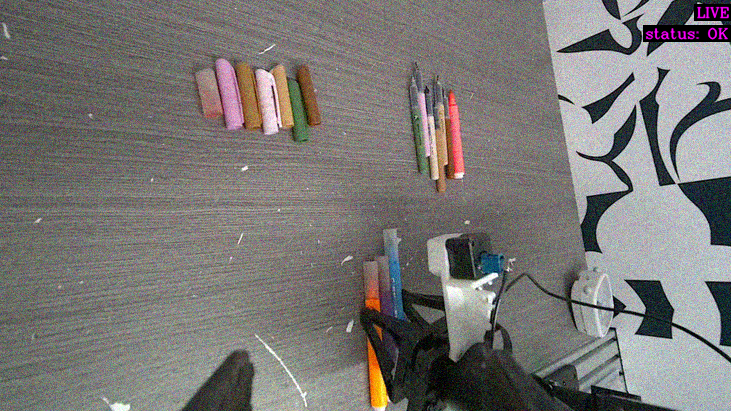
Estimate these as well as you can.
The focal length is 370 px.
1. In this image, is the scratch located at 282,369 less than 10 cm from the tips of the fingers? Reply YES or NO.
NO
